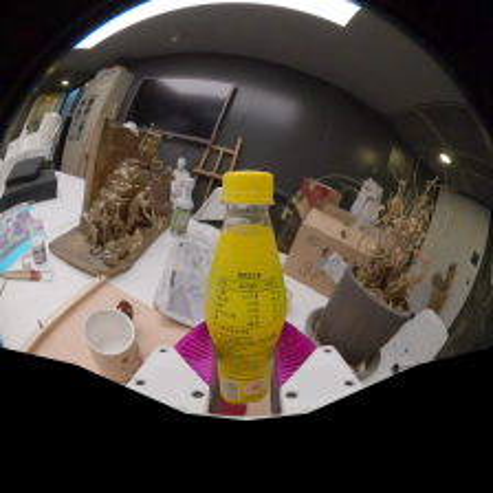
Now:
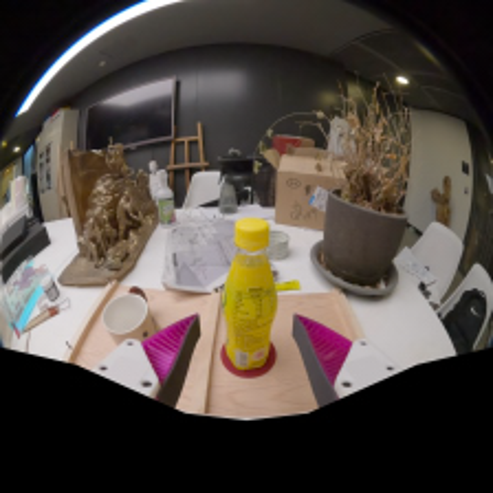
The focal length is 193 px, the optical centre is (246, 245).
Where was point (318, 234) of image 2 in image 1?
[319, 298]
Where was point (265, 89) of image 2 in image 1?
[314, 128]
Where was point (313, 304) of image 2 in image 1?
hidden
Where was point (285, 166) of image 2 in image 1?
[311, 220]
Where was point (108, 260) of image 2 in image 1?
[105, 253]
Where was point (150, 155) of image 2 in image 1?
[183, 151]
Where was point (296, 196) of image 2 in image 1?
[311, 254]
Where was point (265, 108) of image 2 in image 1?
[306, 148]
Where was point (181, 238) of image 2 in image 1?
[186, 256]
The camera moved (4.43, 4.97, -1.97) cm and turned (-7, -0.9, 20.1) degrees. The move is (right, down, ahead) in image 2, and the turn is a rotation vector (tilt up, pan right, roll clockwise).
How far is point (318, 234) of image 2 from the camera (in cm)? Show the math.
Match in image 1: (319, 298)
Lens distortion: too large to triangulate
Estimated depth: about 70.2 cm
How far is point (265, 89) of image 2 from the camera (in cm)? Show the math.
Match in image 1: (314, 128)
Lens distortion: too large to triangulate
Estimated depth: about 178.3 cm
